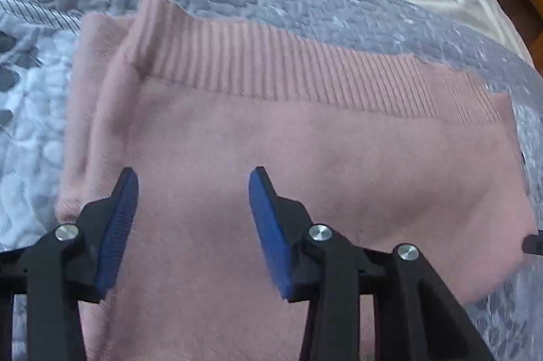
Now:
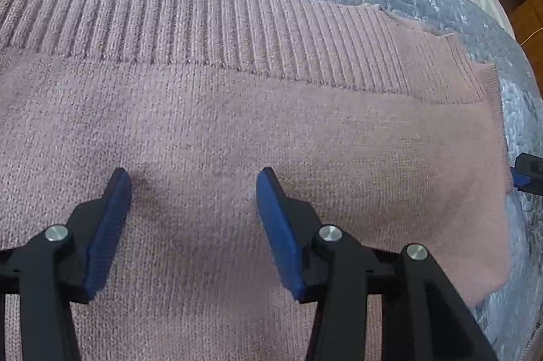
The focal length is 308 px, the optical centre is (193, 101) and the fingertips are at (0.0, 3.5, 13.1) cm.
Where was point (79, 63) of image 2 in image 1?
[226, 96]
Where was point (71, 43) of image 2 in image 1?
[217, 82]
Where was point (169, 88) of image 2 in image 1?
[287, 115]
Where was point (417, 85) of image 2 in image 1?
[445, 111]
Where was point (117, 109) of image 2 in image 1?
[255, 130]
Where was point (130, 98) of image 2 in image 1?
[264, 121]
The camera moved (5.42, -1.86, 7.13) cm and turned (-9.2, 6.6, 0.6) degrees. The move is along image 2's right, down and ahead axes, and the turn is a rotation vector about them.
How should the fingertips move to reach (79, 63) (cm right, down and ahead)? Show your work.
In image 1: (226, 96)
Lens distortion: small
Without the rotation = (226, 96) rotated by (9.2, -6.6, -0.6) degrees = (190, 46)
Parallax in x = 190 - 79 = 111 px
Pixels from centre = 190 - 193 = -3 px
Depth = (focal length * move right - pixels from centre * move ahead) / parallax = (308 * 5.42 - (-3) * 7.13) / 111 = (1669.36 - (-21.39)) / 111 = 1690.75 / 111 = 15.2 cm
Right of the camera ~ -5.9 cm
Down from the camera ~ -2.0 cm
From the fingertips = (right, down, depth) - fingertips = (-5.9, -2.0, 15.2) - (0.0, 3.5, 13.1) = (-5.9, -5.5, 2.1) cm
If I closed now, would that point be between the fingertips? no
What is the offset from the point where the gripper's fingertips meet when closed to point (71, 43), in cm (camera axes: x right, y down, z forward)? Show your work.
In image 1: (217, 82)
Lens distortion: too large to triangulate
Estimated depth ~ 14.5 cm
Right of the camera ~ -6.2 cm
Down from the camera ~ -2.9 cm
From the fingertips = (right, down, depth) - fingertips = (-6.2, -2.9, 14.5) - (0.0, 3.5, 13.1) = (-6.2, -6.4, 1.4) cm
If I closed now, would that point be between the fingertips? no
